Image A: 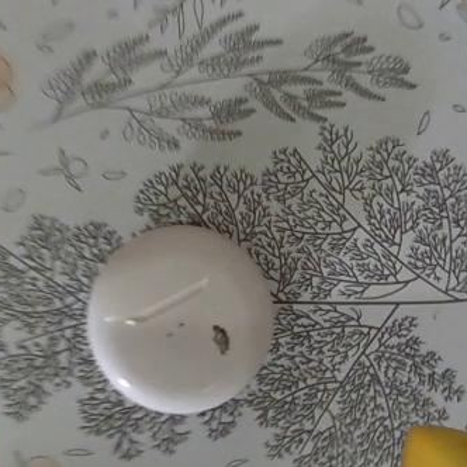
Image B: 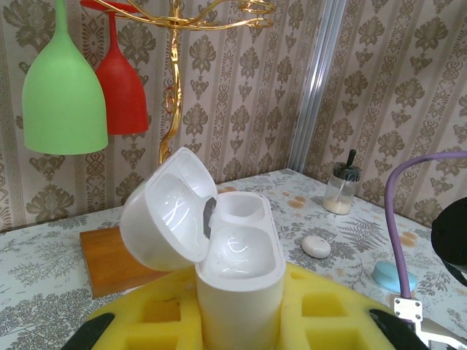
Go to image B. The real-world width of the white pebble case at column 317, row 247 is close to 4.9 cm.
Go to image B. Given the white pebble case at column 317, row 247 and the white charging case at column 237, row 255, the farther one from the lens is the white pebble case.
